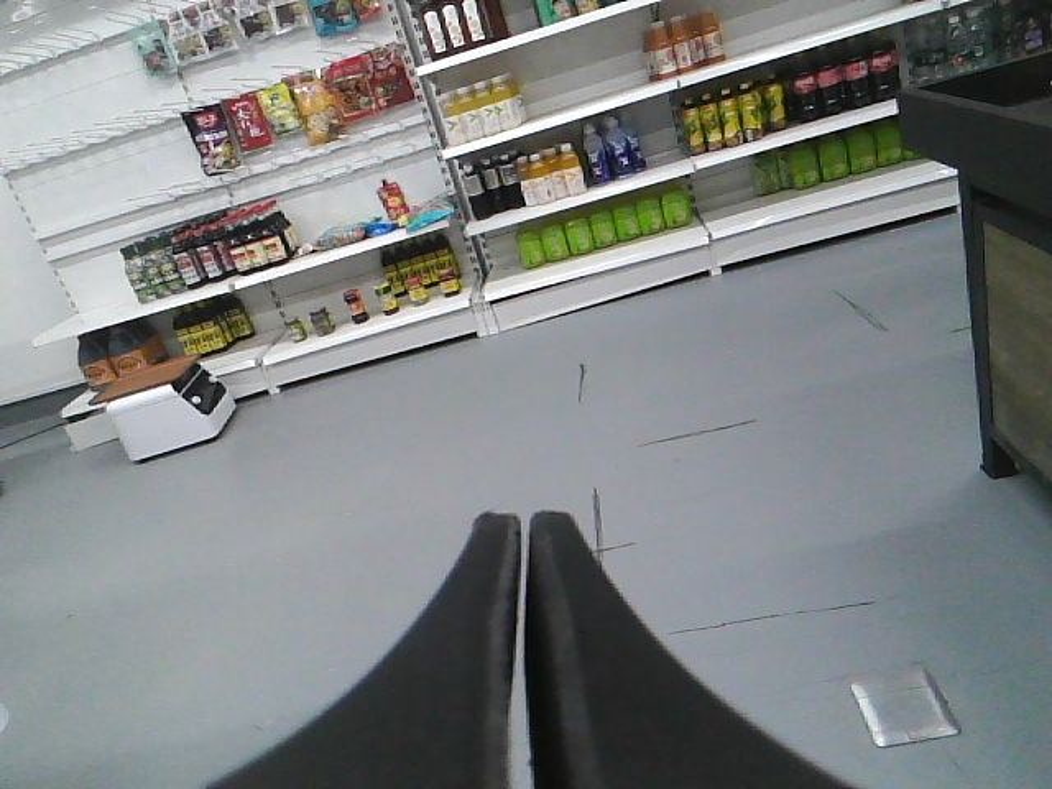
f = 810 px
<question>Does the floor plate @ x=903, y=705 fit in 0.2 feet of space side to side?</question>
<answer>No.</answer>
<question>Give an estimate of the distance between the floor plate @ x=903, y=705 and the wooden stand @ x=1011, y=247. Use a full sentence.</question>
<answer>The floor plate @ x=903, y=705 and the wooden stand @ x=1011, y=247 are 2.4 feet apart.</answer>
